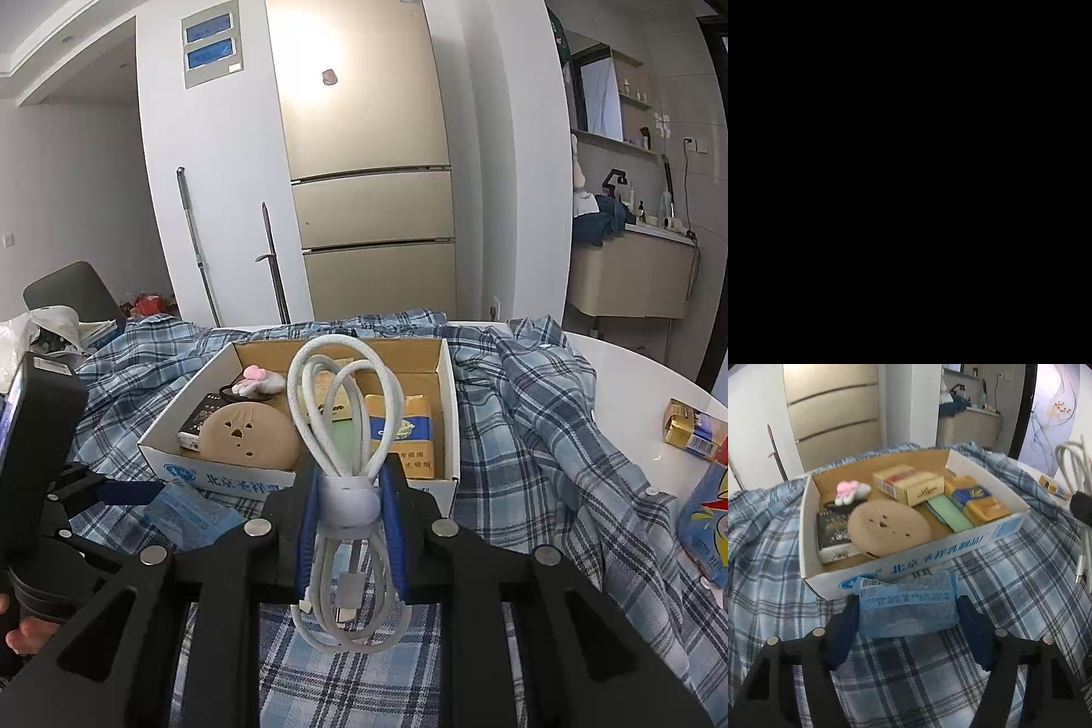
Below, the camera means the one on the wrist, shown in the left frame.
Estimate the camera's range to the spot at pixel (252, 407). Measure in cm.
28.2 cm
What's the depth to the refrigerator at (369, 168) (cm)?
97.5 cm
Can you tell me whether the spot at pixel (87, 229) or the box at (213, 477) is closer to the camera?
the box at (213, 477)
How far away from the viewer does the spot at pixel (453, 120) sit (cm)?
127.6 cm
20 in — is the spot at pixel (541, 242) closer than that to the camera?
no
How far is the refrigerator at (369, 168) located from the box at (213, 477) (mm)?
1041 mm
